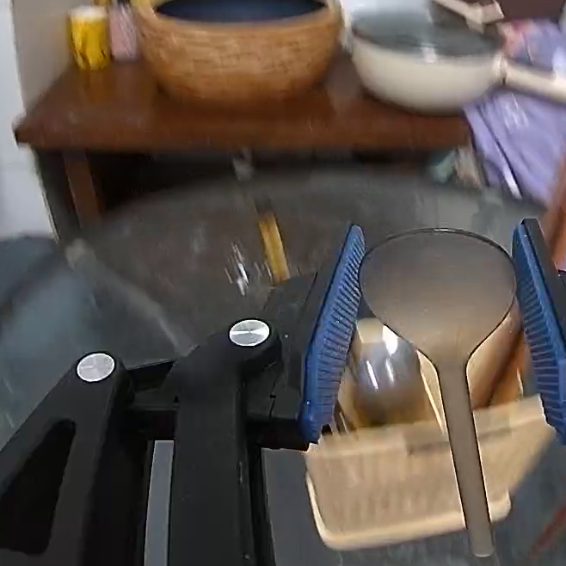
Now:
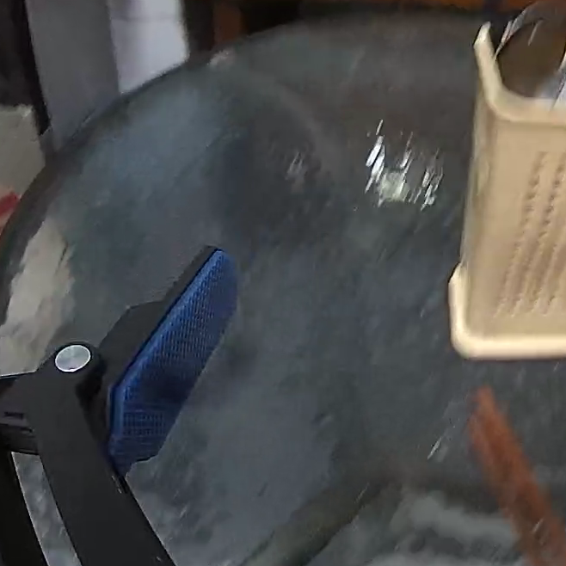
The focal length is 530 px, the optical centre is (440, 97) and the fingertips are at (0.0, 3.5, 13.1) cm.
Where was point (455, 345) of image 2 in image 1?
[323, 539]
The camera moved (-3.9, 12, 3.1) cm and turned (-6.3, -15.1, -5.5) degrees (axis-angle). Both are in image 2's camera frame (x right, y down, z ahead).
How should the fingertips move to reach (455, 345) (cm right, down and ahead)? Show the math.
Same point in image 1: (323, 539)
Lens distortion: too large to triangulate
Estimated depth ~ 26.4 cm
Right of the camera ~ 0.8 cm
Down from the camera ~ 13.4 cm
Offset = (right, down, depth) - fingertips = (0.8, 13.4, 26.4) - (0.0, 3.5, 13.1) = (0.8, 9.9, 13.3) cm
Would the fingertips close on that exact spot? no
